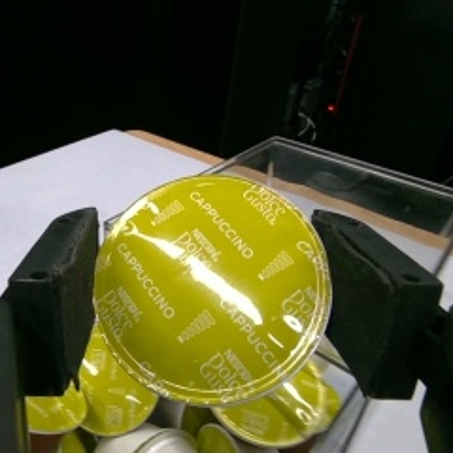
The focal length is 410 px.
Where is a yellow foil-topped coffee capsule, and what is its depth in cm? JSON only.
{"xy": [212, 284], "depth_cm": 8.4}
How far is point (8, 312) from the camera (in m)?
0.064
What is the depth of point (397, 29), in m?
1.469
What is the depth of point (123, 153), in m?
0.584
